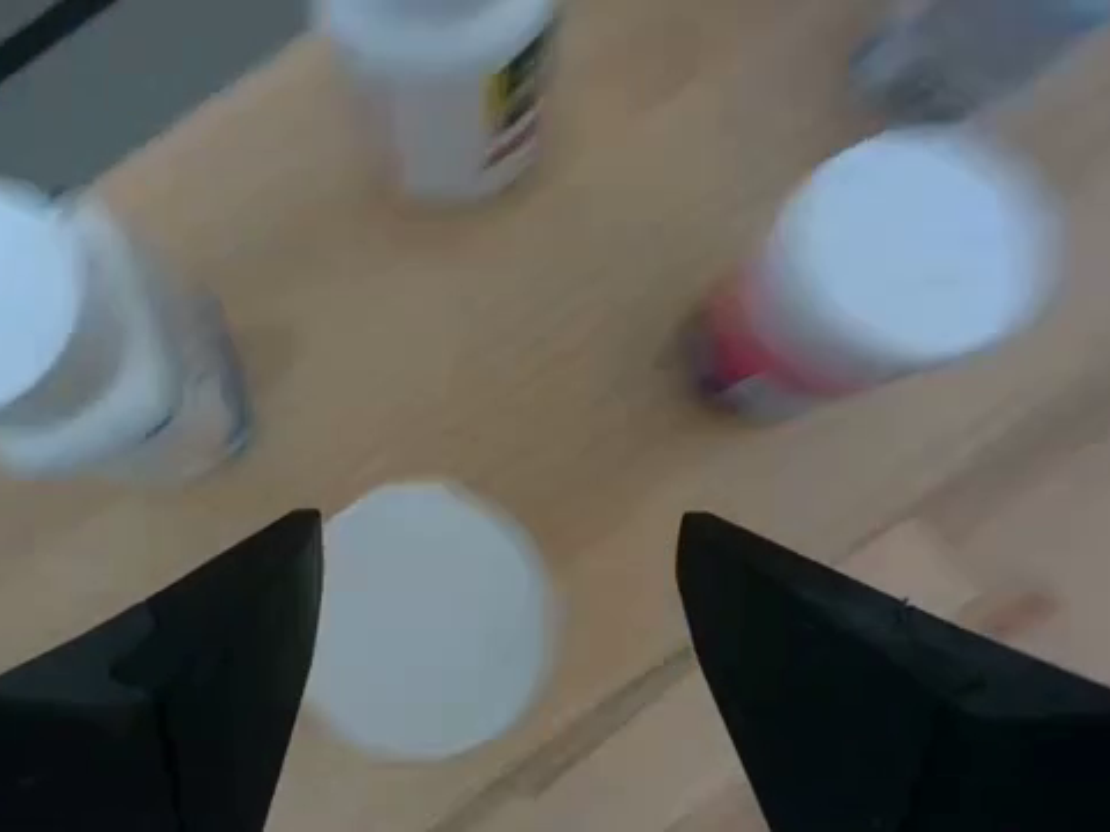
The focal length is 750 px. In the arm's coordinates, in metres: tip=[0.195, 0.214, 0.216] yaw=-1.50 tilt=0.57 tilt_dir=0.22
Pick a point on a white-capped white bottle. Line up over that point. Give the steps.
White-capped white bottle: at (28, 343)
Going straight down, the gripper lands at: (518, 565)
Gap right in the image ≈ -0.076 m
Gap up in the image ≈ 0.033 m
Image right, in the arm's axes = (cos(yaw), sin(yaw)) = (cos(-1.50), sin(-1.50)) = (0.071, -0.997)
Image up, in the arm's axes = (-sin(yaw), cos(yaw)) = (0.997, 0.071)
Move = gap right × image right + gap up × image up = -0.076 × (0.071, -0.997) + 0.033 × (0.997, 0.071) = (0.028, 0.078) m
New position = tip + move = (0.195, 0.214) + (0.028, 0.078) = (0.223, 0.292) m
Distance to move = √(0.028² + 0.078²) = 0.083 m
Lined up before the move (within 0.02 m)? 0.083 ≥ 0.02, so no
